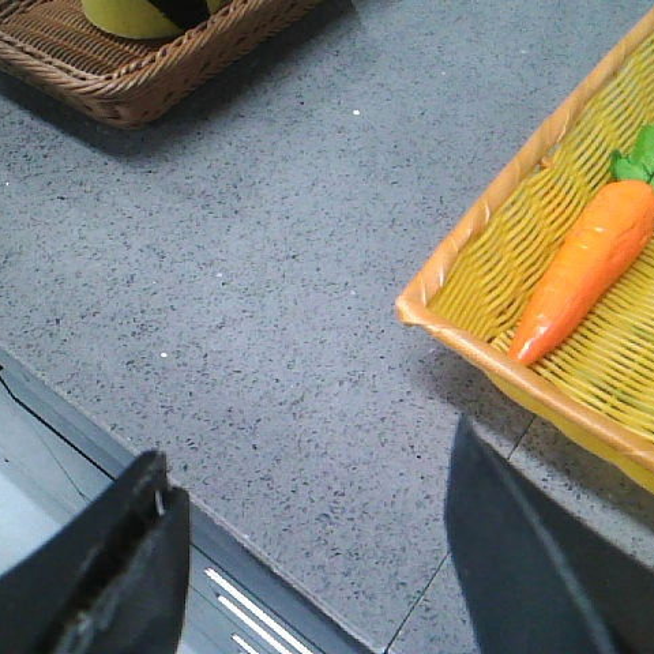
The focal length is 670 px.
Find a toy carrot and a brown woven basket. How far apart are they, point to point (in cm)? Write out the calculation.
Toy carrot: pixel (613, 228), depth ≈ 36.1 cm
Brown woven basket: pixel (123, 82), depth ≈ 40.8 cm
Difference in the image plane ≈ 29.0 cm
Depth difference = 40.8 - 36.1 = 4.7 cm
Total distance = √(difference in the image plane² + depth difference²) = √(29.0² + 4.7²) = 29.4 cm
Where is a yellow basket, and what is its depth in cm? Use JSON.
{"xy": [641, 387], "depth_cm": 34.3}
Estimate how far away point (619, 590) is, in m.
0.07
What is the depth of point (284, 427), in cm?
33.9
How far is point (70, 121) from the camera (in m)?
0.49
